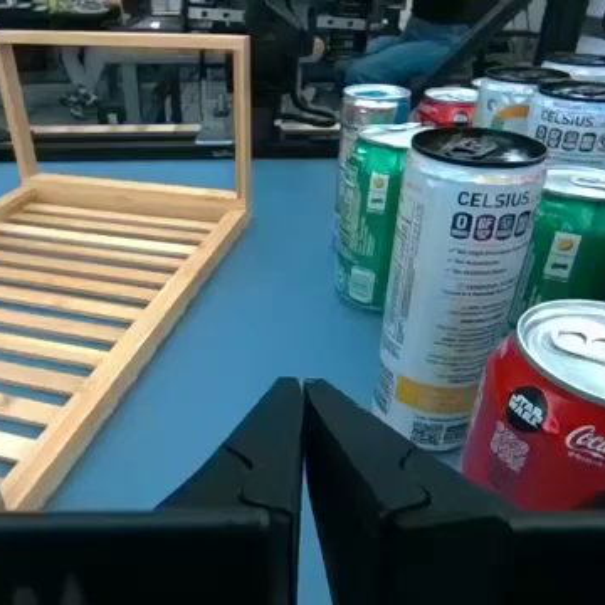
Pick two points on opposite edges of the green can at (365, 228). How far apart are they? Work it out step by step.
Physical size ≈ 12.5 cm
Opposite edges: (349, 299), (389, 124)
Size in the image = sqrt((389 - 349)^2 + (299 - 124)^2) = 180 px
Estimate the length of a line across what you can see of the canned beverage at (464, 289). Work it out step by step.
Physical size ≈ 5.4 cm
Opposite edges: (391, 276), (512, 298)
Size in the image = sqrt((512 - 391)^2 + (298 - 276)^2) = 123 px
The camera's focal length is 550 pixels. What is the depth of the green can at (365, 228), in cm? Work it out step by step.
Distance = focal length * physical size / size in the image = 550 * 12.5 / 180 = 38.2 cm
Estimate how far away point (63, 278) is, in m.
0.44
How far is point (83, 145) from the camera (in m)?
0.77
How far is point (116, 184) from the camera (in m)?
0.57
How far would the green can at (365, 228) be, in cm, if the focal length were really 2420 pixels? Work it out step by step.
Distance = focal length * physical size / size in the image = 2420 * 12.5 / 180 = 168.1 cm
